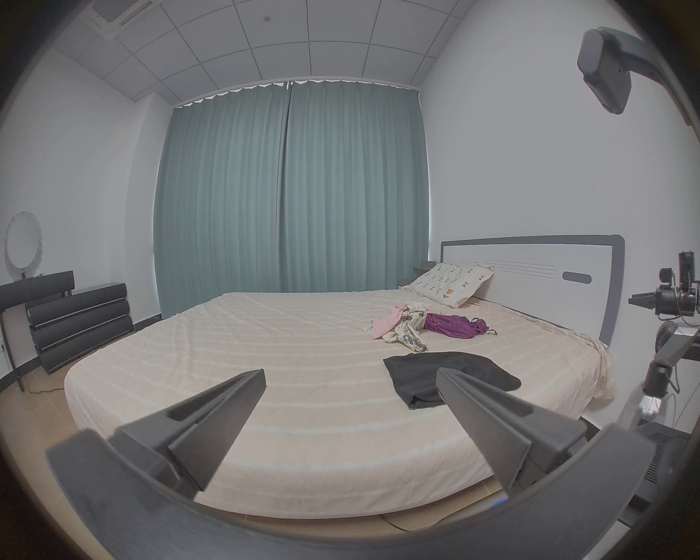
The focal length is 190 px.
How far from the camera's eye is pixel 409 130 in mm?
1818

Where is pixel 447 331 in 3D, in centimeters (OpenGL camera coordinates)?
(41.9, -21.8, -74.1)

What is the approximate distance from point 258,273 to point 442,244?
6.219 ft

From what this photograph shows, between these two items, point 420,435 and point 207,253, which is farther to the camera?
point 207,253

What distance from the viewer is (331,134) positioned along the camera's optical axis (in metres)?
1.760

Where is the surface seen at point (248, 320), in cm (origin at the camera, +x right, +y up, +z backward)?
(-52.9, -20.7, -90.7)

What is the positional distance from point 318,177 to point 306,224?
0.510 m

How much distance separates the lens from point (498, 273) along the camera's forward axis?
103.9cm

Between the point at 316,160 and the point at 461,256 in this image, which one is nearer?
the point at 461,256

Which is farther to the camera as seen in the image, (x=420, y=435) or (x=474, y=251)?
(x=474, y=251)

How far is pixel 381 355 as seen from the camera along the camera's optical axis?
0.611 m

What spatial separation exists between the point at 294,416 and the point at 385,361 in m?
0.304

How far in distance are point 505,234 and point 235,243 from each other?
236.5 centimetres

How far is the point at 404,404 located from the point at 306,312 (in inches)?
31.19

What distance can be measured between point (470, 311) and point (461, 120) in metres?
1.612

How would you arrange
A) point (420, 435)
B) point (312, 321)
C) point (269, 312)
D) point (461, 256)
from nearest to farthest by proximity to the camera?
point (420, 435) → point (312, 321) → point (269, 312) → point (461, 256)

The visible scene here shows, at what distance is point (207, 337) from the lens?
669 millimetres

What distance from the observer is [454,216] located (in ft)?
4.996

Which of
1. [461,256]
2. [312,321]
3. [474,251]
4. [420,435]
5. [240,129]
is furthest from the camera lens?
[240,129]

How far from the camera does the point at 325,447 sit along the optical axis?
273mm

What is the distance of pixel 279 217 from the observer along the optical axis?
5.973ft

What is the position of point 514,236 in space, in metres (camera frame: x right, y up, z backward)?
(1.002, 0.268, -0.904)

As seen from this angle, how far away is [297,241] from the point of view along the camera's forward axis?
1890 millimetres
